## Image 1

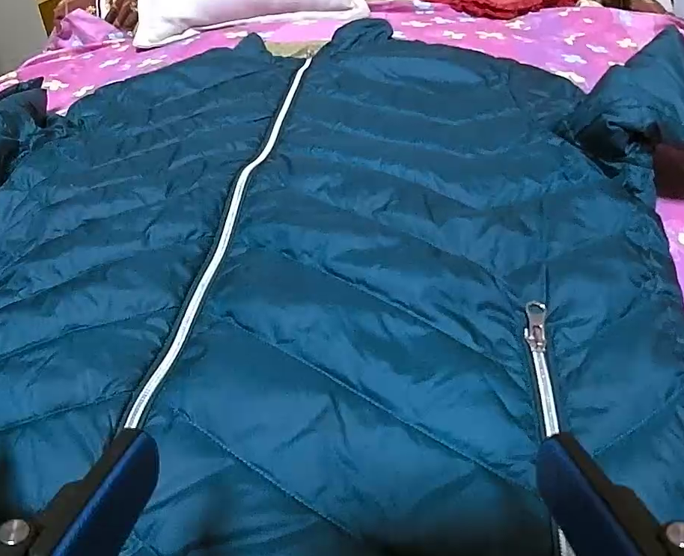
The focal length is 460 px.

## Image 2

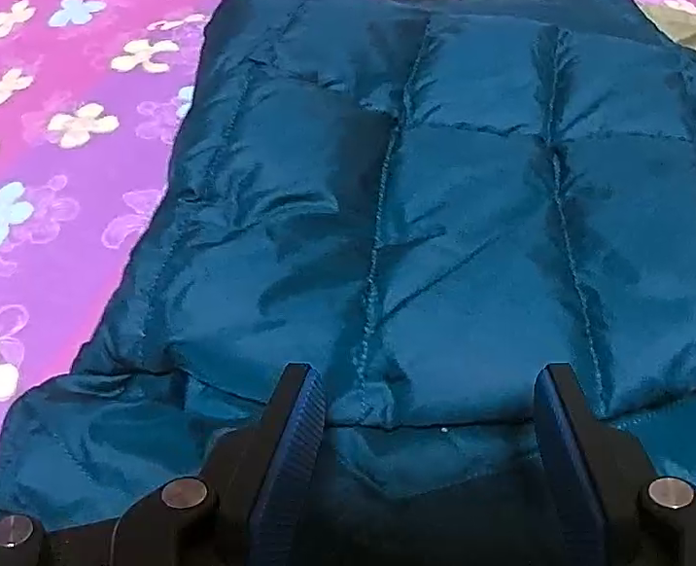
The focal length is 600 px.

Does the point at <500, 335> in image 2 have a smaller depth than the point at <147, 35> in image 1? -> Yep
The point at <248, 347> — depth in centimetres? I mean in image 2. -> About 16 centimetres
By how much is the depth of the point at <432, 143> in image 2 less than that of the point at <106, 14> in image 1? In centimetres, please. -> 62 centimetres
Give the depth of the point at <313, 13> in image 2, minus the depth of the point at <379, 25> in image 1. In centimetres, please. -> -24 centimetres
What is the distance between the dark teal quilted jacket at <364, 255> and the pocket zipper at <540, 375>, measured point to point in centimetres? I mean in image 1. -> About 11 centimetres
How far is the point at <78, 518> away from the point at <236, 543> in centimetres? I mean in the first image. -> About 9 centimetres
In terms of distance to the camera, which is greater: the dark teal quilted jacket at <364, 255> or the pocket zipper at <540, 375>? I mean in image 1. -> The dark teal quilted jacket
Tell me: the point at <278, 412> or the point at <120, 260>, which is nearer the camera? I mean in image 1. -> The point at <278, 412>
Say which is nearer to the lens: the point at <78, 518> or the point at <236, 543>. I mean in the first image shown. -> The point at <78, 518>
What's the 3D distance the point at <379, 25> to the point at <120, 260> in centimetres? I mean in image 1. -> About 41 centimetres
